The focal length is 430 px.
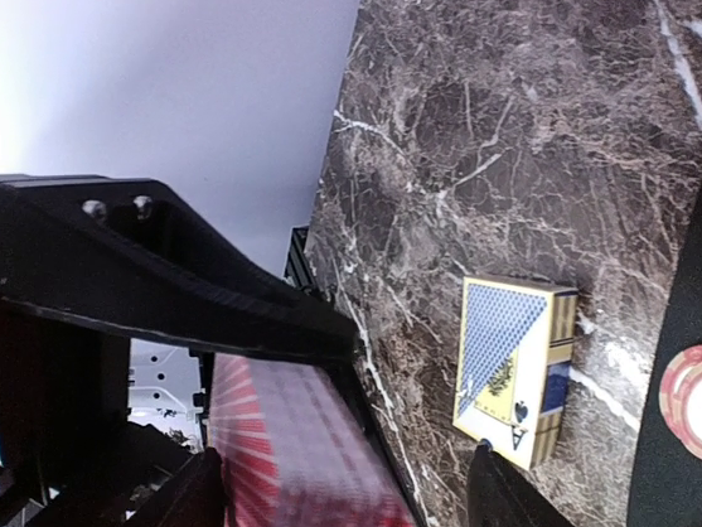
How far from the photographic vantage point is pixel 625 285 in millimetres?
159

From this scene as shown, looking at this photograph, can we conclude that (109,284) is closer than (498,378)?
Yes

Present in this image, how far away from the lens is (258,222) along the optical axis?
0.568 metres

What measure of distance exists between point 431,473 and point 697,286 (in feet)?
0.770

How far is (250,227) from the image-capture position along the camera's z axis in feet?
1.866

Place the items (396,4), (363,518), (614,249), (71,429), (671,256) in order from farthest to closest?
(396,4) > (614,249) > (671,256) > (71,429) > (363,518)

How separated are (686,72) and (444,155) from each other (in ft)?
0.568

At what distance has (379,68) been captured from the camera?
358mm

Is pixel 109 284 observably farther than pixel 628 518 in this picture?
No

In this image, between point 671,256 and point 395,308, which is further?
point 395,308

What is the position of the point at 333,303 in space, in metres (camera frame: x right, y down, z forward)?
(-0.019, 0.043, 0.471)

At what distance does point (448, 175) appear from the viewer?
0.278m

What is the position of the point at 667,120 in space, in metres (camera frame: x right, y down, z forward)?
(0.127, -0.057, 0.135)

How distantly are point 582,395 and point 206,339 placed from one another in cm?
17.7

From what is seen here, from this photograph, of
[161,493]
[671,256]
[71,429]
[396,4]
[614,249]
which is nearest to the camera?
[161,493]

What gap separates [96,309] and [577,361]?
196 millimetres

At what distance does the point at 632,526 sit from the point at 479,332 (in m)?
0.128

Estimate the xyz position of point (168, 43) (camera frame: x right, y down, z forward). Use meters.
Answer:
(-0.194, -0.233, 0.390)

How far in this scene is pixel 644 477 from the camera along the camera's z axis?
0.456 ft

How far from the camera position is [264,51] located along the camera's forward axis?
43.1 centimetres

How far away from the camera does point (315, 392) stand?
0.248 ft

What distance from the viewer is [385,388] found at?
1.192ft

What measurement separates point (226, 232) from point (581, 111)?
1.563 feet
